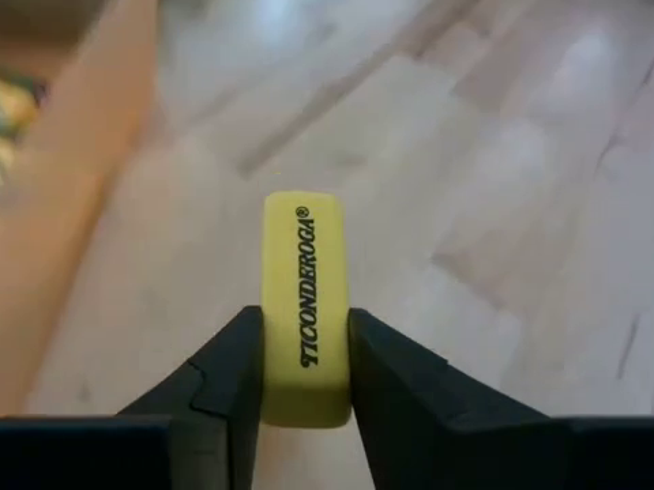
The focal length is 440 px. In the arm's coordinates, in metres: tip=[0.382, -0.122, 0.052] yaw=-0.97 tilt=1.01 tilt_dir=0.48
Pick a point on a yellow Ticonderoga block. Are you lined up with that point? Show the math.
Yellow Ticonderoga block: at (305, 306)
Spot straight below the gripper: (303, 327)
Gap right in the picture ≈ -0.003 m
Gap up in the picture ≈ -0.002 m
Picture right, in the arm's axes = (cos(yaw), sin(yaw)) = (cos(-0.97), sin(-0.97)) = (0.565, -0.825)
Picture up, in the arm's axes = (-sin(yaw), cos(yaw)) = (0.825, 0.565)
Move = gap right × picture right + gap up × picture up = -0.003 × (0.565, -0.825) + (-0.002) × (0.825, 0.565) = (-0.003, 0.001) m
Goal = tip + move = (0.382, -0.122) + (-0.003, 0.001) = (0.379, -0.121) m
Length of the move = √((-0.003)² + 0.001²) = 0.003 m
Lined up (within 0.02 m)? 0.003 < 0.02, so yes
